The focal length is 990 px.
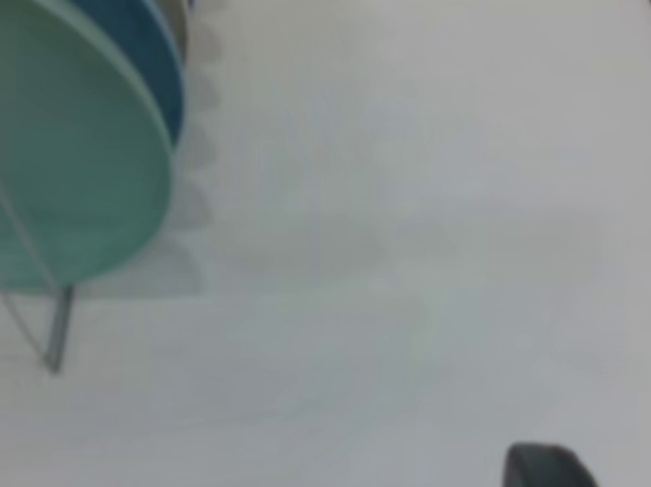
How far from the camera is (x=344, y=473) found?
1.438 feet

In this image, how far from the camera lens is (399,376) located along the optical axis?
46.6cm

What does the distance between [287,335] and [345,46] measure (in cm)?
19.0

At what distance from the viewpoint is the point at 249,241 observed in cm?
50.0

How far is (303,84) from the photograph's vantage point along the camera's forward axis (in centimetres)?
55.9

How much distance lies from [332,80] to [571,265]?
166mm

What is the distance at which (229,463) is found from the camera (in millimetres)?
436

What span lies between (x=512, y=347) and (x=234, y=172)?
168 mm

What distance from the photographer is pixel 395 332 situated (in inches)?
18.85

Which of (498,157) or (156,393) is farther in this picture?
(498,157)

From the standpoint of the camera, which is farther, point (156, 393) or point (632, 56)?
point (632, 56)

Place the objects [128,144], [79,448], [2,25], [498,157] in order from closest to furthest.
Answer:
[2,25], [128,144], [79,448], [498,157]

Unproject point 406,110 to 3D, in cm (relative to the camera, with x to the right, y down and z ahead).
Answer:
(4.4, -7.3, 55.4)

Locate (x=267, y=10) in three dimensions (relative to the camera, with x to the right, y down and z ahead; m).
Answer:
(-0.034, -0.137, 0.587)

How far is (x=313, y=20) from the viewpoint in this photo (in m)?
0.585

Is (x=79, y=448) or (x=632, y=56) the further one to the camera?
(x=632, y=56)

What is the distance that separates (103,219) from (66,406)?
0.088 m

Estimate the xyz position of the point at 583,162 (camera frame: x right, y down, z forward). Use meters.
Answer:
(0.136, -0.043, 0.543)

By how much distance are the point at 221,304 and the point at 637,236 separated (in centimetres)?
21.4

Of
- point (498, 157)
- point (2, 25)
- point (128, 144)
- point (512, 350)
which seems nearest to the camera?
point (2, 25)

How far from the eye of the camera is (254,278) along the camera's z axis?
0.489 meters

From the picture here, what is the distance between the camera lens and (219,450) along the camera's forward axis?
439 mm

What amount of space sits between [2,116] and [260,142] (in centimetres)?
17.3
